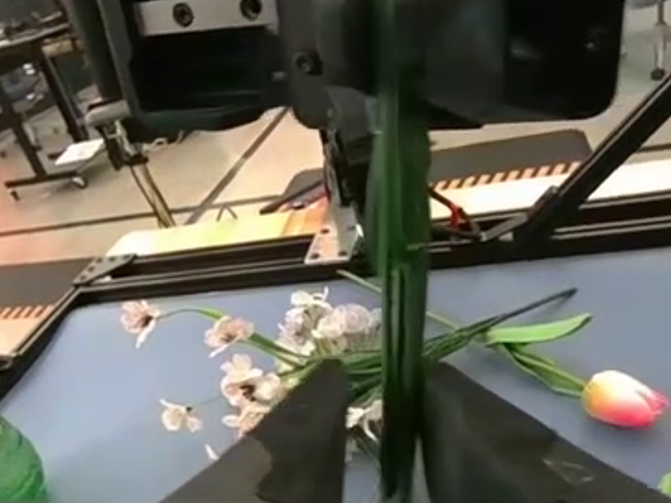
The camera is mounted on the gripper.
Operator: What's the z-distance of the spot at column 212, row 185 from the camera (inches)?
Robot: 135.9 in.
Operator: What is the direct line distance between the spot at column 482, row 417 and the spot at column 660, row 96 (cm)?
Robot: 48.8 cm.
